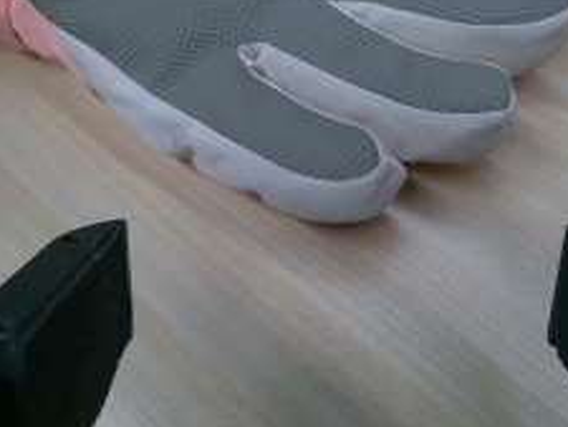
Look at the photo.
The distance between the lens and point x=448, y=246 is 13.9 centimeters.
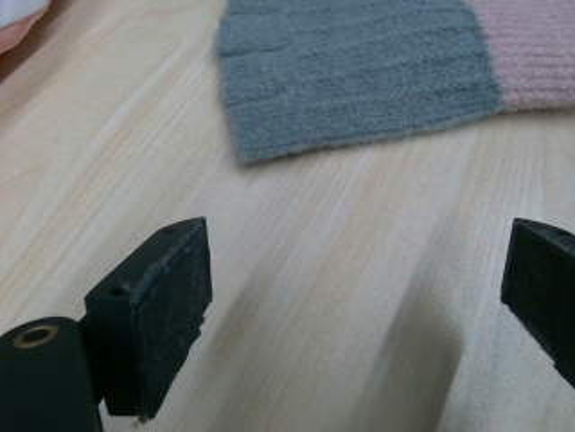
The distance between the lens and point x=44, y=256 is 12.7 centimeters.
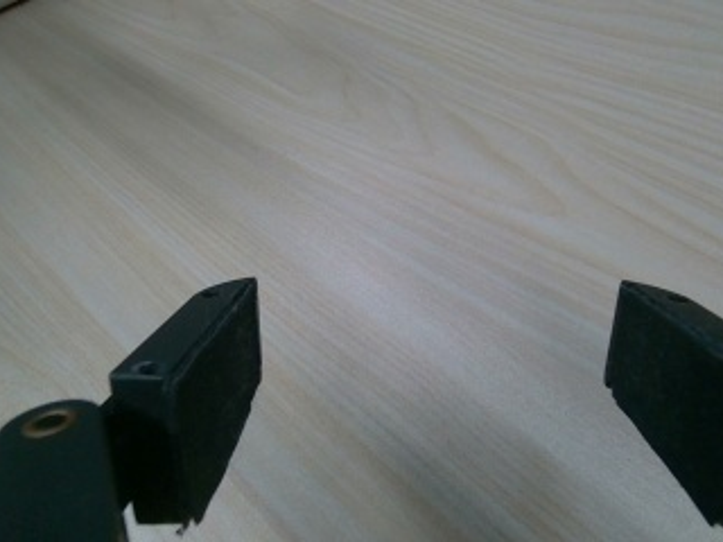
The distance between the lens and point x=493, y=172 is 18.4 centimeters.
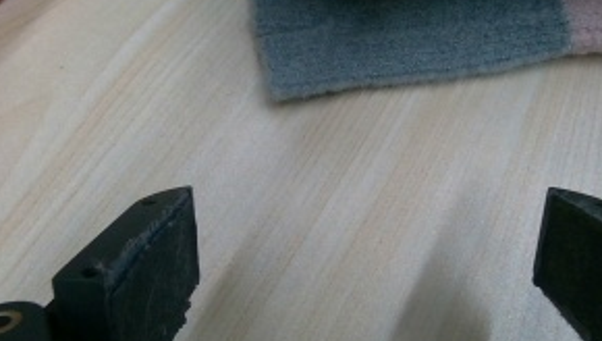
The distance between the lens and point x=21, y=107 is 13.9 centimeters.
